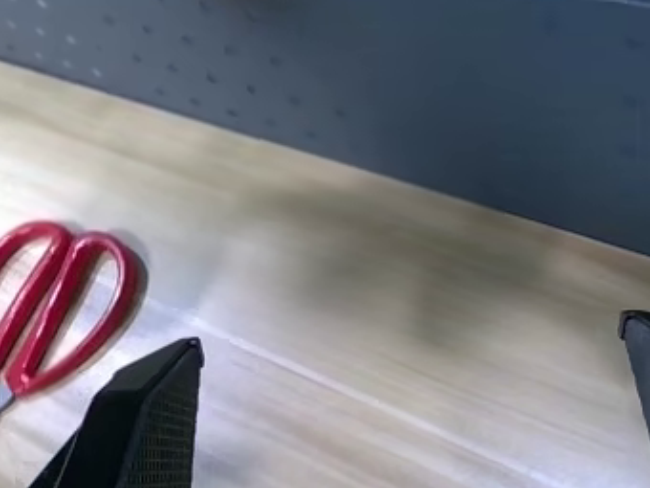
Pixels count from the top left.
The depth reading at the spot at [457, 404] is 27.2 centimetres.
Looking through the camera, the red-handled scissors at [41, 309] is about 34.5 centimetres away.
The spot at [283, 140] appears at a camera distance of 35.1 centimetres.
